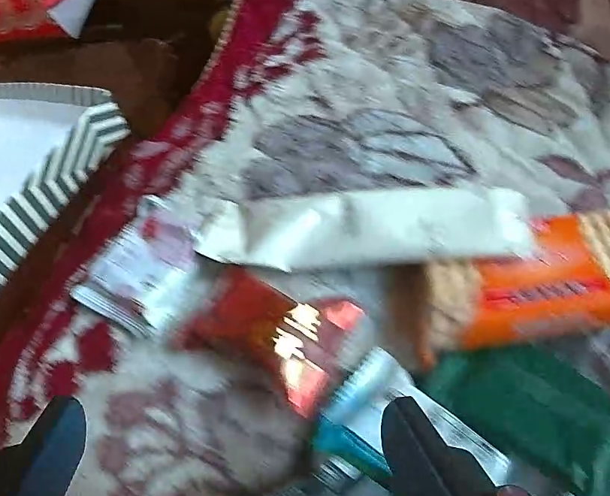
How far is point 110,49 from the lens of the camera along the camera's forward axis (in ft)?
1.30

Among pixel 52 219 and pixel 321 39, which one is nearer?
pixel 52 219

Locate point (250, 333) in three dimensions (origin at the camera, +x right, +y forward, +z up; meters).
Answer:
(-0.022, 0.187, -0.035)

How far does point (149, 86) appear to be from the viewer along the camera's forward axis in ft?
1.16

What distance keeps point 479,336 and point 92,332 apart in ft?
0.64

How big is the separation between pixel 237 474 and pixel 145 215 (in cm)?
15.0

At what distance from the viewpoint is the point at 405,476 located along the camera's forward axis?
94 millimetres

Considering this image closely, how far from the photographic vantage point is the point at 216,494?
0.17 meters

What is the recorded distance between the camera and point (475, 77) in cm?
32.2

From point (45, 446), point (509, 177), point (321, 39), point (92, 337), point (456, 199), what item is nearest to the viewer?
point (45, 446)

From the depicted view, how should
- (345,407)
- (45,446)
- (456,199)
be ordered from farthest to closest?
(456,199), (345,407), (45,446)

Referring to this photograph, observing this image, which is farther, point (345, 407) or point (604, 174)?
point (604, 174)

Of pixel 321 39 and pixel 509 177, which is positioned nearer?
pixel 509 177

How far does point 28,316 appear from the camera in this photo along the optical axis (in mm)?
257

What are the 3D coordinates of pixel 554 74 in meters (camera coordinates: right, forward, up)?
(0.203, 0.312, 0.139)

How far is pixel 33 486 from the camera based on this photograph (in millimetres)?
72

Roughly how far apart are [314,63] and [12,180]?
0.25 metres

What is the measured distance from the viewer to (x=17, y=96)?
0.34 meters

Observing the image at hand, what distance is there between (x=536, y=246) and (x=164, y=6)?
1.963ft

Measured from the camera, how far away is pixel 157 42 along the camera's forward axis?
1.260 ft

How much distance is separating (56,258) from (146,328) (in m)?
0.12

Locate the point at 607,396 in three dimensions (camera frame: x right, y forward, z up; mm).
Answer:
(129, 156, -58)

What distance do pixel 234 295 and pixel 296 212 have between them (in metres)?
0.05
